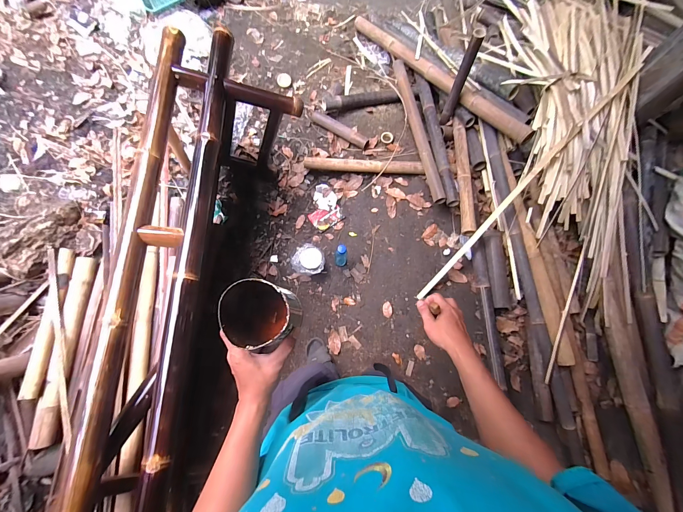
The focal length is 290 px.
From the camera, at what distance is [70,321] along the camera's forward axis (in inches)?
50.28

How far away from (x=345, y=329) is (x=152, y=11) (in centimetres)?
220.5

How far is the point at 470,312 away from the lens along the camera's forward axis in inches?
60.98

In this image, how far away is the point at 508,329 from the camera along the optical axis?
4.938ft

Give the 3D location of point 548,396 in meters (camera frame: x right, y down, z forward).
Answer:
(0.969, 0.657, 1.378)

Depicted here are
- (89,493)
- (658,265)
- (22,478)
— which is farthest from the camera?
(658,265)

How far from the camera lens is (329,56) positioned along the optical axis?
199.4cm

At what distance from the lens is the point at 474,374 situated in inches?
18.88

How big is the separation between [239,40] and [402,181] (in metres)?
1.467

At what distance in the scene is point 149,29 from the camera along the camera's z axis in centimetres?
177.9

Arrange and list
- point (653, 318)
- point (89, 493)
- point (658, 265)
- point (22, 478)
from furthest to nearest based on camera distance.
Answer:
1. point (658, 265)
2. point (653, 318)
3. point (22, 478)
4. point (89, 493)

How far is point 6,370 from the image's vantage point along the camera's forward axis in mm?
1141

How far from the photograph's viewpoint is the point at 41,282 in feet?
4.340

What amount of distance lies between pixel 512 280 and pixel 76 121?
8.137 feet

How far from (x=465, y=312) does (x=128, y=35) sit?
8.343ft

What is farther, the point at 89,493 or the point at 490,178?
the point at 490,178

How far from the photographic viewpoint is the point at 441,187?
5.084 feet

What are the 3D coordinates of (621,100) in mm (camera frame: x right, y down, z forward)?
(1337, -742, 1402)

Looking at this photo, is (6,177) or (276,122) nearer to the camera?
(276,122)

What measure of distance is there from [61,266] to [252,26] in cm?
188.9

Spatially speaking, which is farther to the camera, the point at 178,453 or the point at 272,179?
the point at 272,179

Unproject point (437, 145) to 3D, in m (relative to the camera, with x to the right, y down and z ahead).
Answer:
(0.543, -0.626, 1.668)

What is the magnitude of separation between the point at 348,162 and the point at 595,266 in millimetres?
1335
